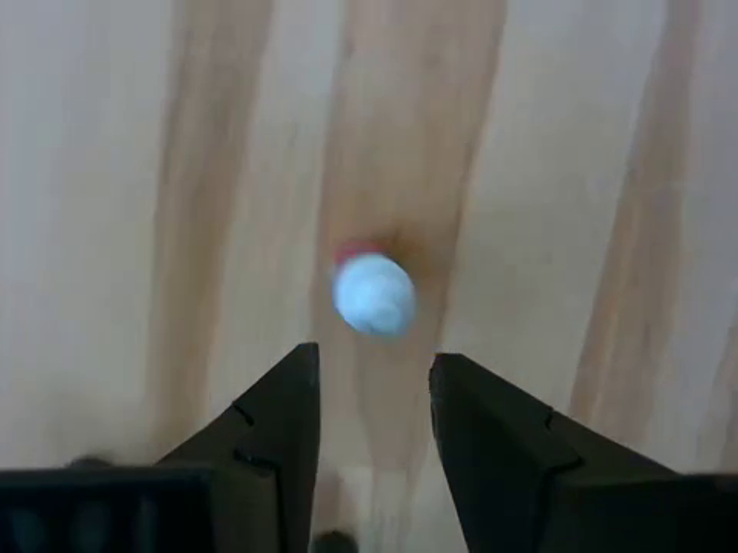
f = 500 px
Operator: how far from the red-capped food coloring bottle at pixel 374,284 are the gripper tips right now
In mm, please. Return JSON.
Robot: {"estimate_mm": 22}
